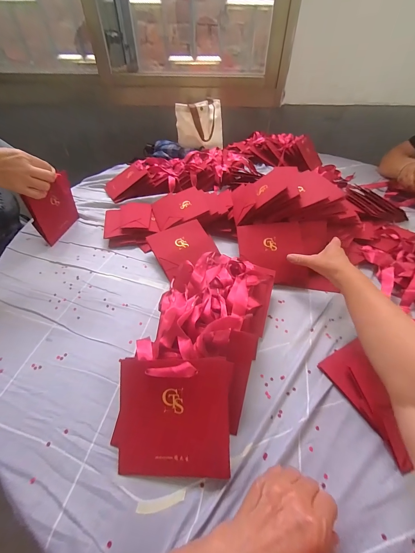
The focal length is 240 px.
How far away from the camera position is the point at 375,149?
3.706 ft

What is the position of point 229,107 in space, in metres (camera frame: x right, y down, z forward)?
(0.106, -0.812, 1.157)

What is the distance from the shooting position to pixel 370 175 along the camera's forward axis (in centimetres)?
101.8

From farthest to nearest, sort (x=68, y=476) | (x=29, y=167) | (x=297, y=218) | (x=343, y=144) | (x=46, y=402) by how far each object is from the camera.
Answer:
(x=343, y=144) > (x=297, y=218) > (x=29, y=167) > (x=46, y=402) > (x=68, y=476)

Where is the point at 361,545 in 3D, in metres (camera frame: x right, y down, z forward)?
(0.168, 0.294, 0.263)

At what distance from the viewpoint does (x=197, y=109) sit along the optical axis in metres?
0.899

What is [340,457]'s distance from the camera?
318 mm

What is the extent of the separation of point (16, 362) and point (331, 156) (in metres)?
1.457

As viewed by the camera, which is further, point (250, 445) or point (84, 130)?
point (84, 130)

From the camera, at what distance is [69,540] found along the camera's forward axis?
0.875ft

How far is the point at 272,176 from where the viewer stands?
0.613 m

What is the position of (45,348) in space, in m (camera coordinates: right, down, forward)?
(-0.280, 0.125, 0.416)

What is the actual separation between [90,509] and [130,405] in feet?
0.377

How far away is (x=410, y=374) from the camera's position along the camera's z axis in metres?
0.271

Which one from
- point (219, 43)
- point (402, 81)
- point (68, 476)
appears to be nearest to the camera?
point (68, 476)

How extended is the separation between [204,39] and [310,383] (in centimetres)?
199.5

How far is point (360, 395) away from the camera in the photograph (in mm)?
354

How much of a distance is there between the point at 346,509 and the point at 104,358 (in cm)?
38.4

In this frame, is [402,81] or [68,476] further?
[402,81]

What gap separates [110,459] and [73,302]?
0.298m

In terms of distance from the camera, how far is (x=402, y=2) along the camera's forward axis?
889 mm

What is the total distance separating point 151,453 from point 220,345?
0.518ft
